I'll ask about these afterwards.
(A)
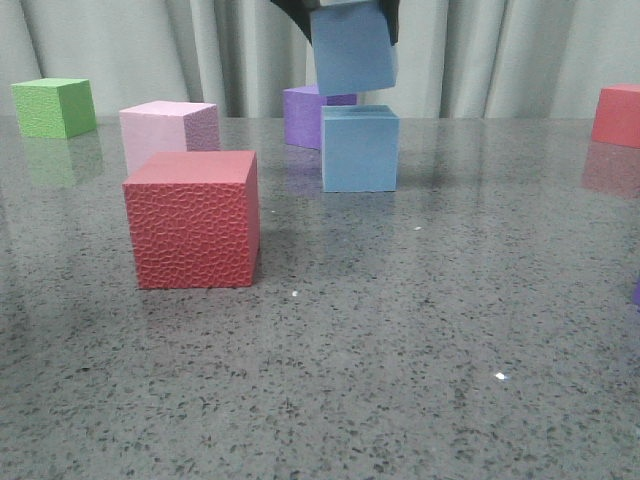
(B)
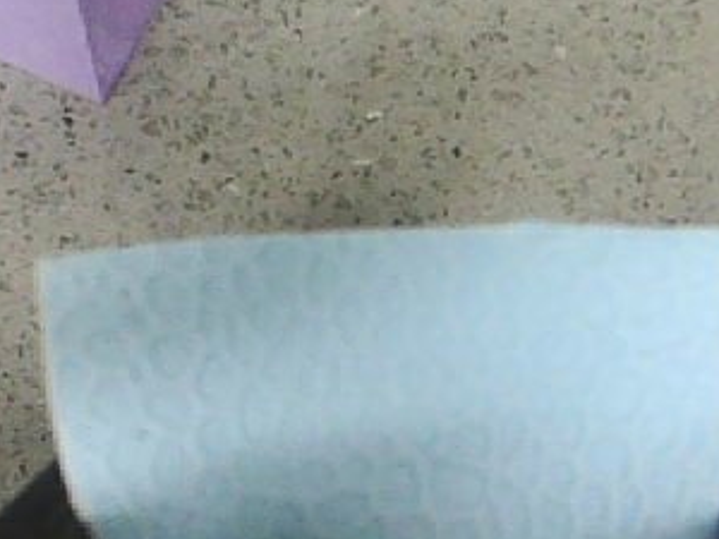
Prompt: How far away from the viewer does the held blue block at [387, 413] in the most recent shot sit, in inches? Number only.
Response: 3.8

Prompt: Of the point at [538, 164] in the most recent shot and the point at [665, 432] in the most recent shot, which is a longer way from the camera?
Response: point at [538, 164] in the most recent shot

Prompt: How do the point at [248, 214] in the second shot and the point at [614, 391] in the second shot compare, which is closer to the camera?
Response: point at [614, 391] in the second shot

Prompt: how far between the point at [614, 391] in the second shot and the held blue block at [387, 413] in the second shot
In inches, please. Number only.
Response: 0.8

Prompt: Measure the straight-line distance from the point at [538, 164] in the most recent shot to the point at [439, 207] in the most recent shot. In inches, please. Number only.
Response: 1.0

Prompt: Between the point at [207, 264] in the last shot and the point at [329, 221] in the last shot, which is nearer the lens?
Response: point at [207, 264] in the last shot

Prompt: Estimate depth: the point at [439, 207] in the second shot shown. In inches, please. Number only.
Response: 10.1

